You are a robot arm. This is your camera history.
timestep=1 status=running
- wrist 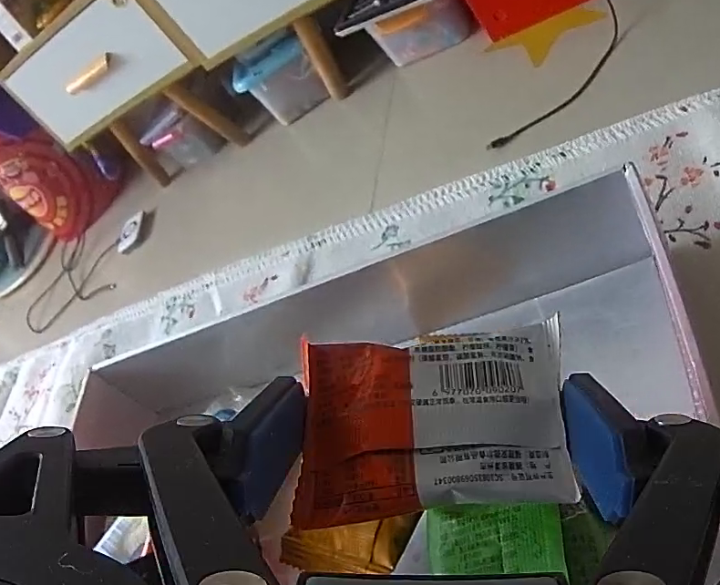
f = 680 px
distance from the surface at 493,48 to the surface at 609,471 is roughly 940 millimeters
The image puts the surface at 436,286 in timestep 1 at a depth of 237 millimeters.
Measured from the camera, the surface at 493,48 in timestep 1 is 938 millimeters away.
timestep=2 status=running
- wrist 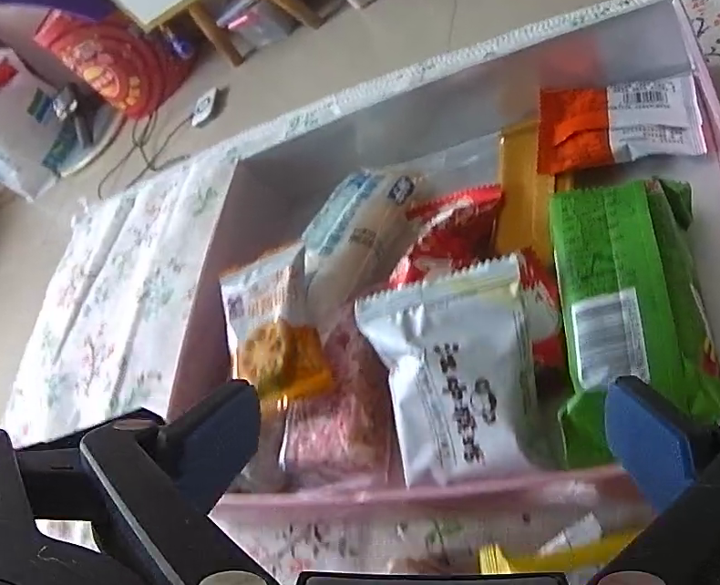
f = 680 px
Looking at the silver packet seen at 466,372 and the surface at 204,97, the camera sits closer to the silver packet seen at 466,372.
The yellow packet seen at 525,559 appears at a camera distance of 181 millimeters.
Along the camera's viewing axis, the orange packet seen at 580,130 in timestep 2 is 273 millimeters out.
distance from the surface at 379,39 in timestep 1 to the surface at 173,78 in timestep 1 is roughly 354 millimeters
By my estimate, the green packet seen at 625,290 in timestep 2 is 198 millimeters from the camera.
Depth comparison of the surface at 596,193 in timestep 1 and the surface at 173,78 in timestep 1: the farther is the surface at 173,78 in timestep 1.
